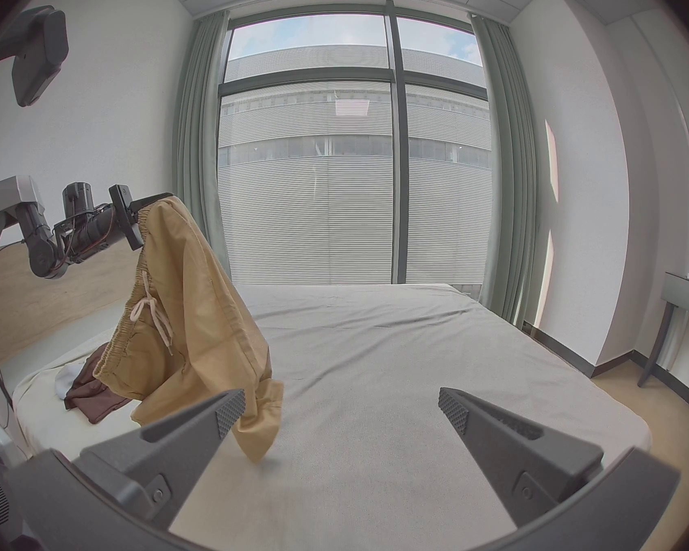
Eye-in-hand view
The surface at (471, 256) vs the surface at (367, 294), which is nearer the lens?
the surface at (367, 294)
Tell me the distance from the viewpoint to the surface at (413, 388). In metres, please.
roughly 0.47 m
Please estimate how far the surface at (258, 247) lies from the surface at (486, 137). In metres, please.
roughly 2.00 m
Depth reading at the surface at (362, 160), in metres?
roughly 1.46 m
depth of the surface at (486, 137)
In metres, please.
roughly 1.30 m
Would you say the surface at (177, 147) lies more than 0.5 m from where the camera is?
yes
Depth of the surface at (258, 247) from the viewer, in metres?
roughly 1.56 m
